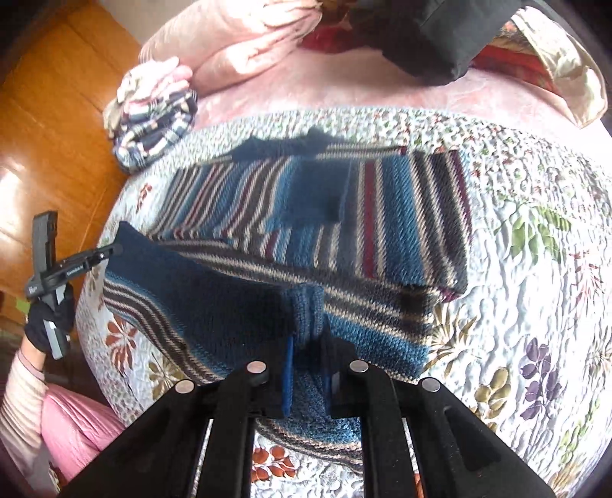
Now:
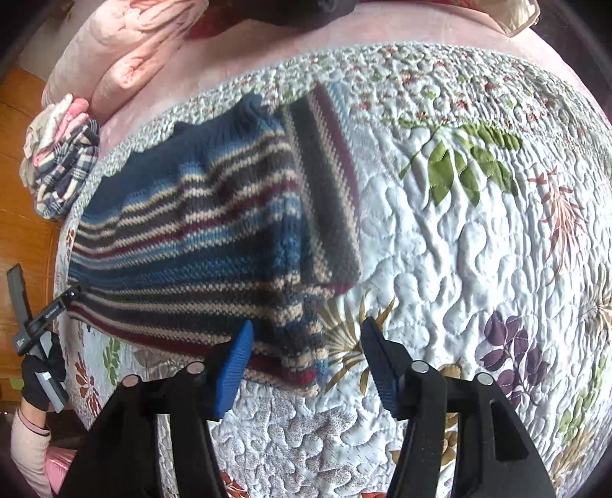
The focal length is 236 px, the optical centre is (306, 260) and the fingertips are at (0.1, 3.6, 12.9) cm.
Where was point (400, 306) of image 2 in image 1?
[481, 319]
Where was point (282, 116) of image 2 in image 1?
[421, 162]
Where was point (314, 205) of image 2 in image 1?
[446, 237]
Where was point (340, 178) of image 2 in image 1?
[464, 224]
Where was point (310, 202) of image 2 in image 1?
[442, 233]
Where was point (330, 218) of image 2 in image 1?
[456, 248]
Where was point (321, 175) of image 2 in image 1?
[452, 218]
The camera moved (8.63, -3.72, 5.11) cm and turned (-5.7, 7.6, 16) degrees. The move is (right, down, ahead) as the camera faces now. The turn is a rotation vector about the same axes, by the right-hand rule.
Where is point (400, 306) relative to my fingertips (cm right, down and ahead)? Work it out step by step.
Match in image 1: (481, 319)
Lens distortion: noticeable, but triangulation still works here
Without the rotation = (481, 319) rotated by (5.7, -7.6, -16) degrees = (441, 250)
Shift in y = 250 − 306 = -56 px
Pixels from centre = 250 − 260 = -10 px
Depth = (focal length × move down − pixels from centre × move ahead) / shift = (236 × (-3.72) − (-10) × 5.11) / (-56) = (-877.92 − (-51.1)) / (-56) = -826.82 / (-56) = 14.8 cm
Right of the camera ≈ 6.4 cm
Down from the camera ≈ 3.0 cm
Offset = (right, down, depth) − fingertips = (6.4, 3.0, 14.8) − (0.1, 3.6, 12.9) = (6.3, -0.6, 1.9) cm
Between the fingers? no
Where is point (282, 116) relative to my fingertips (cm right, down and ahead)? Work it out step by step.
Match in image 1: (421, 162)
Lens distortion: too large to triangulate
Estimated depth ≈ 17.7 cm
Right of the camera ≈ -2.1 cm
Down from the camera ≈ -12.6 cm
Offset = (right, down, depth) − fingertips = (-2.1, -12.6, 17.7) − (0.1, 3.6, 12.9) = (-2.2, -16.2, 4.8) cm
Between the fingers? no
